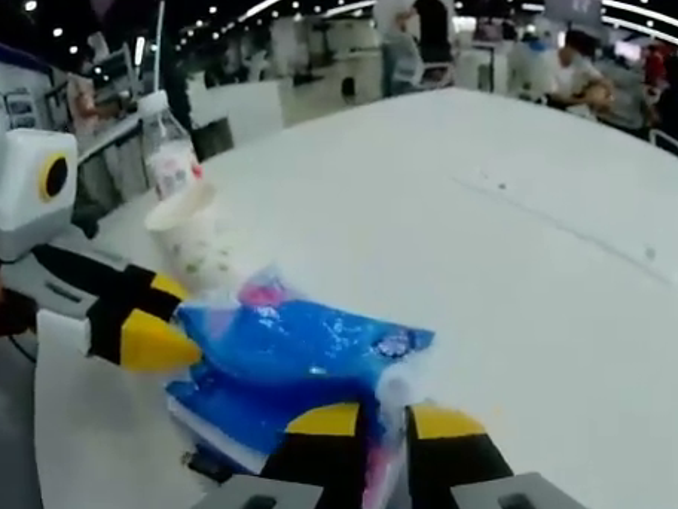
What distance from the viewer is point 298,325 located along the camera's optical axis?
16.1 centimetres

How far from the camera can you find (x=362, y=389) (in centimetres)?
11.8

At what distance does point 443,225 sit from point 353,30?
16.317ft

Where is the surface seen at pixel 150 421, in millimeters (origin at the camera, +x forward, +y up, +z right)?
(174, -116, -140)

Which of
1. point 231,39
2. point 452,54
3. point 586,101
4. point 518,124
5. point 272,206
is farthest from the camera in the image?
point 231,39

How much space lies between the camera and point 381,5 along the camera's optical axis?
2412mm

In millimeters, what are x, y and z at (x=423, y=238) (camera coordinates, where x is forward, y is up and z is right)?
(285, 15, 77)

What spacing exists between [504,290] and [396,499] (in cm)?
17.0

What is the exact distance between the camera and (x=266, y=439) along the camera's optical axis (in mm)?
122

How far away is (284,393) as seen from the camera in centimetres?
13.0

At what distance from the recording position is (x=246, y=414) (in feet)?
0.434

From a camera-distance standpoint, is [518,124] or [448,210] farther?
[518,124]

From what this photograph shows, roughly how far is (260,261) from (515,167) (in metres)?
0.356

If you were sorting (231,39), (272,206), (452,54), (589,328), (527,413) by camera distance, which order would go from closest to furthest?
(527,413) → (589,328) → (272,206) → (452,54) → (231,39)

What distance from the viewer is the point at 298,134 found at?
631mm

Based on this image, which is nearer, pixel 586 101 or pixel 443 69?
pixel 586 101

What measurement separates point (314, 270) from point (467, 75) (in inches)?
142.18

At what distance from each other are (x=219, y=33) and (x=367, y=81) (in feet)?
8.036

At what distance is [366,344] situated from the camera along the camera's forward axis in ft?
0.460

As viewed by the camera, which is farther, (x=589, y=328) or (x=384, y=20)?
(x=384, y=20)

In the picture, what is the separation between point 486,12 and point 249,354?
3697 millimetres

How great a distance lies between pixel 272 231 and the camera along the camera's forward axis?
1.110ft

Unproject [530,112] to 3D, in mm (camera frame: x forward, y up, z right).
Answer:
(637, 372, 471)
